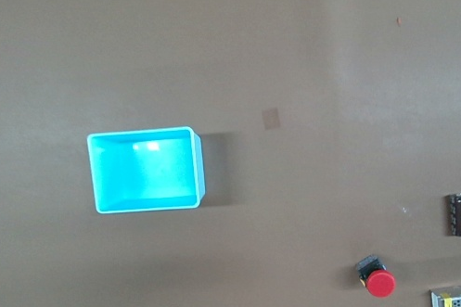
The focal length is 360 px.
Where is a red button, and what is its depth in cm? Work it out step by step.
Location: (380, 285)
Edges: (371, 273), (391, 293)
Size in the image = √((391 − 371)² + (293 − 273)²) = 28 px
True size ≈ 3.9 cm
Distance = focal length × true size / size in the image = 360 × 3.9 / 28 = 50.1 cm
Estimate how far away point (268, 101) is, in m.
0.530
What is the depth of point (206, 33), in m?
0.521
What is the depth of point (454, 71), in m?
0.516
